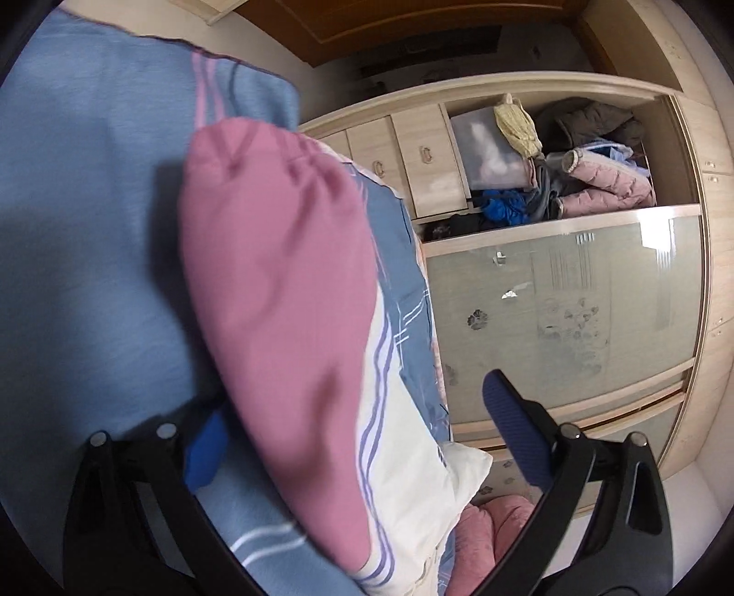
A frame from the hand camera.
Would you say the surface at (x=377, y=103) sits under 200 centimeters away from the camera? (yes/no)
Yes.
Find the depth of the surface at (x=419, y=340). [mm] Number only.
563
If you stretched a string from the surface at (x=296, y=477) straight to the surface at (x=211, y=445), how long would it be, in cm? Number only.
3.7
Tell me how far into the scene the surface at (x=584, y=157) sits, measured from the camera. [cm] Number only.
70.1
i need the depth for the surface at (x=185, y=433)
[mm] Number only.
64
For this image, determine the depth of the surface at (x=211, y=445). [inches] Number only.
2.8
